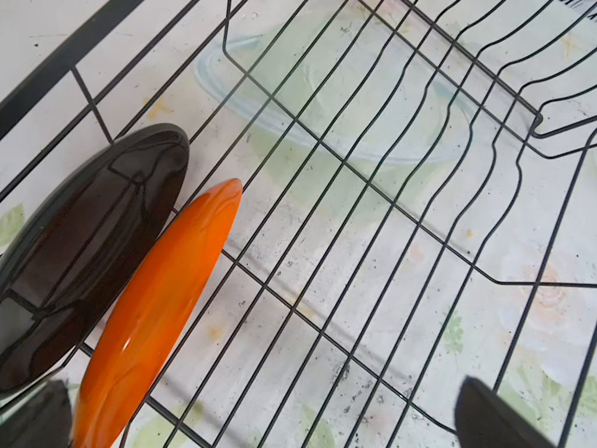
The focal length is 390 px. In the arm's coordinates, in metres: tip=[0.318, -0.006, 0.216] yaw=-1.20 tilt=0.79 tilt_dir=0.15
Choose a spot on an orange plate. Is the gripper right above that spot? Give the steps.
Orange plate: pixel (165, 287)
Spot straight below the gripper: (200, 346)
Error right in the picture ≈ -0.025 m
Error up in the picture ≈ 0.031 m
Picture right, in the arm's axes = (cos(yaw), sin(yaw)) = (cos(-1.20), sin(-1.20)) = (0.362, -0.932)
Picture up, in the arm's axes = (-sin(yaw), cos(yaw)) = (0.932, 0.362)
Move = error right × picture right + error up × picture up = -0.025 × (0.362, -0.932) + 0.031 × (0.932, 0.362) = (0.020, 0.035) m
New position = tip + move = (0.318, -0.006) + (0.020, 0.035) = (0.338, 0.029) m
Distance to move = √(0.020² + 0.035²) = 0.040 m
Lined up (within 0.02 m)? 0.040 ≥ 0.02, so no
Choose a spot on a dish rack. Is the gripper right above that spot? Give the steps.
Dish rack: pixel (382, 246)
Spot straight below the gripper: (200, 346)
Error right in the picture ≈ 0.146 m
Error up in the picture ≈ 0.070 m
Picture right, in the arm's axes = (cos(yaw), sin(yaw)) = (cos(-1.20), sin(-1.20)) = (0.362, -0.932)
Picture up, in the arm's axes = (-sin(yaw), cos(yaw)) = (0.932, 0.362)
Move = error right × picture right + error up × picture up = 0.146 × (0.362, -0.932) + 0.070 × (0.932, 0.362) = (0.118, -0.111) m
New position = tip + move = (0.318, -0.006) + (0.118, -0.111) = (0.436, -0.117) m
Distance to move = √(0.118² + (-0.111)²) = 0.162 m
Lined up (within 0.02 m)? 0.162 ≥ 0.02, so no
